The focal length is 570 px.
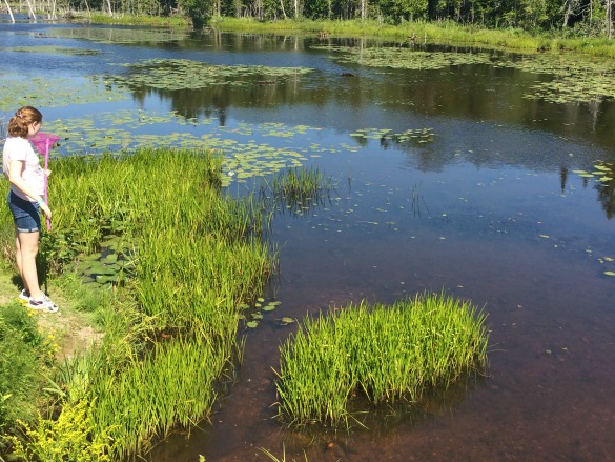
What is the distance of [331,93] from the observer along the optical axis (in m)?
23.0

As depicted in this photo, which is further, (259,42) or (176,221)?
(259,42)

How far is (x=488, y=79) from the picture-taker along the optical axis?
27.3 meters

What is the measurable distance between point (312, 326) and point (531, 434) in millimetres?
2297

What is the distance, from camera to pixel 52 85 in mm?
23397

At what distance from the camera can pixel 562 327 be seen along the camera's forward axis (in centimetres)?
691

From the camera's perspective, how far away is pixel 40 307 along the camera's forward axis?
6.21 meters

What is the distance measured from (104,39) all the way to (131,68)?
26307 millimetres

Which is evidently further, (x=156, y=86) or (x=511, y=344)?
(x=156, y=86)

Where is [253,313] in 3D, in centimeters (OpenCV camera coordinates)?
(-67, 102, 716)

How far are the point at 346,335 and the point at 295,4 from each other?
250ft

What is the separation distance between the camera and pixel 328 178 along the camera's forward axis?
1217 cm

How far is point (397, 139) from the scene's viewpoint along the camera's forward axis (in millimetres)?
15845

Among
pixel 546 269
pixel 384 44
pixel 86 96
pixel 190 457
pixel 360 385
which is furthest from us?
pixel 384 44

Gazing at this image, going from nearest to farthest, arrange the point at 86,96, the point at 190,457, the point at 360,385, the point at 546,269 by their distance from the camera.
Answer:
the point at 190,457
the point at 360,385
the point at 546,269
the point at 86,96

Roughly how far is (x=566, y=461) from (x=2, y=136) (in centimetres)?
1550

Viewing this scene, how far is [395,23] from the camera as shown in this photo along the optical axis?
6484 centimetres

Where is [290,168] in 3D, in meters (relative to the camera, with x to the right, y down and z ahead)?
(-0.37, -1.38, 12.47)

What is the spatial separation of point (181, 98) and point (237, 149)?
843 cm

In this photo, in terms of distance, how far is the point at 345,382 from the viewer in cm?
553

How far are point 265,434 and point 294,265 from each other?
11.4 feet

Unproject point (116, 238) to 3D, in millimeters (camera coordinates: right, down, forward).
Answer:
(-2894, 104, 8688)

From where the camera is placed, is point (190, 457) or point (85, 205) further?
point (85, 205)
